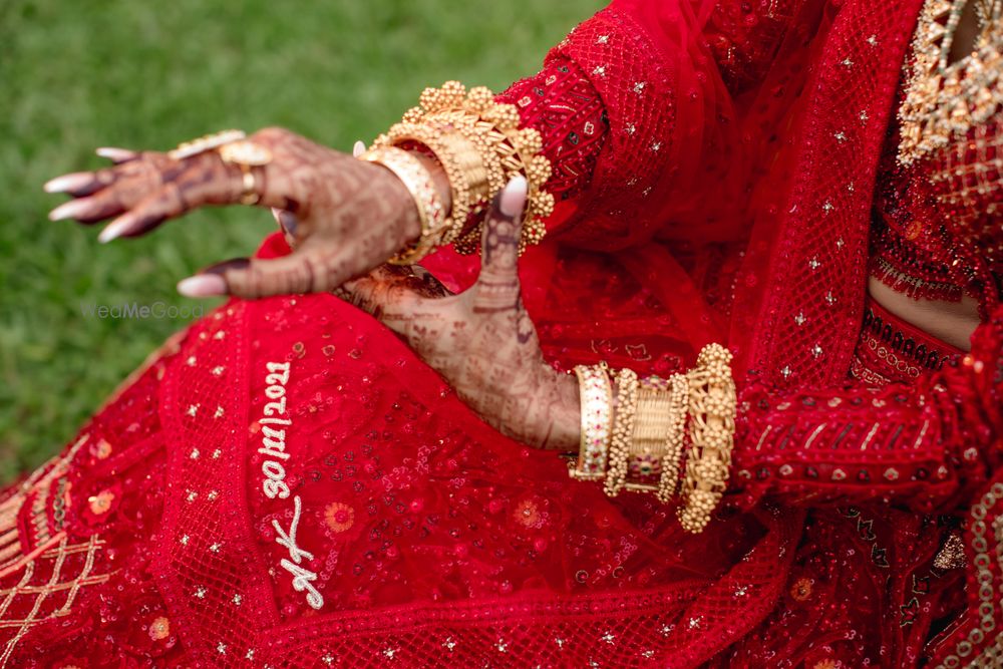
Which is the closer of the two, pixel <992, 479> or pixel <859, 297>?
pixel <992, 479>
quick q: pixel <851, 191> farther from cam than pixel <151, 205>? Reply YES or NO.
YES
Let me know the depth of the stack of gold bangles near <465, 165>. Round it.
about 0.63 meters
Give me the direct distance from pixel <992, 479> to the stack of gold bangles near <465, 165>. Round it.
about 0.25 meters
